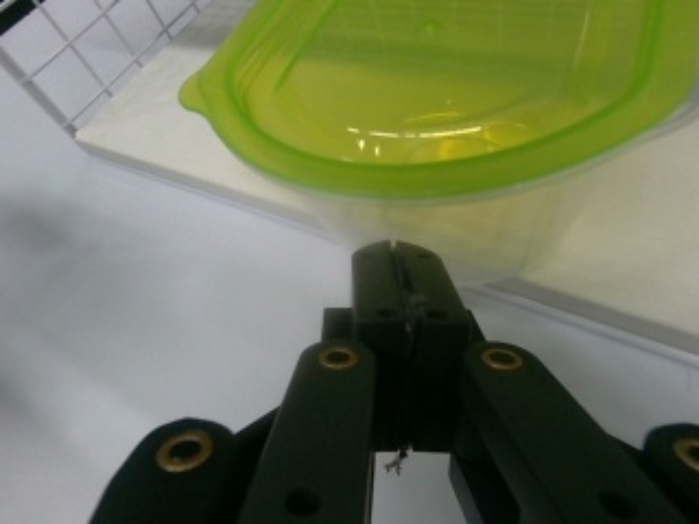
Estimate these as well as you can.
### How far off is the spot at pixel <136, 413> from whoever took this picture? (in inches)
6.1 inches

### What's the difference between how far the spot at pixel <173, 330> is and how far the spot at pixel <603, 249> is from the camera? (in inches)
1.5 inches

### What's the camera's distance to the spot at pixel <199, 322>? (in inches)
6.7 inches

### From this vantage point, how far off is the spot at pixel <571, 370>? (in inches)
5.1 inches

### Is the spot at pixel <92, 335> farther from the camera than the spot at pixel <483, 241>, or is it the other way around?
the spot at pixel <92, 335>

